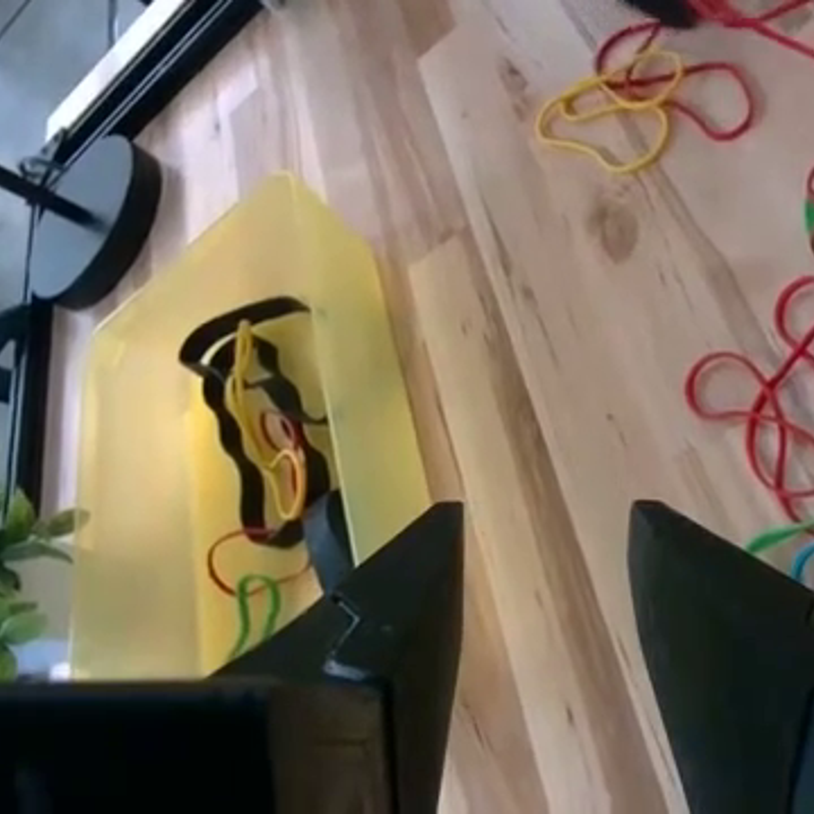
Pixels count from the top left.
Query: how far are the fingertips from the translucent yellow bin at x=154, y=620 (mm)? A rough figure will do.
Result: About 348 millimetres
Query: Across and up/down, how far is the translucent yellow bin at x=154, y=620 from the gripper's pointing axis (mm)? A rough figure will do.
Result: 191 millimetres left / 179 millimetres down
